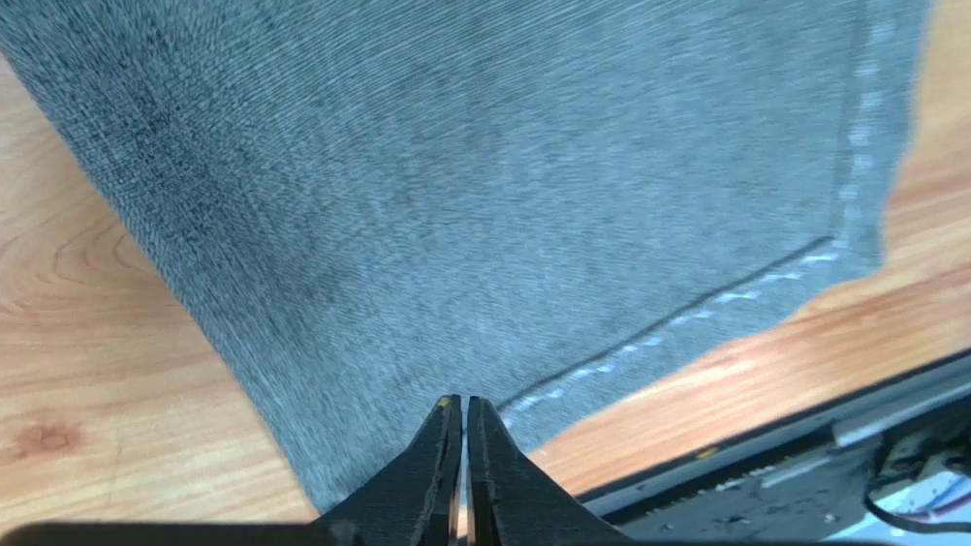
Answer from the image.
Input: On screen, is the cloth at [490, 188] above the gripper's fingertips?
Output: yep
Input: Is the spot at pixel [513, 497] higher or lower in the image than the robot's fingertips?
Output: lower
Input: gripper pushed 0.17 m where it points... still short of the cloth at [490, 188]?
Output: nope
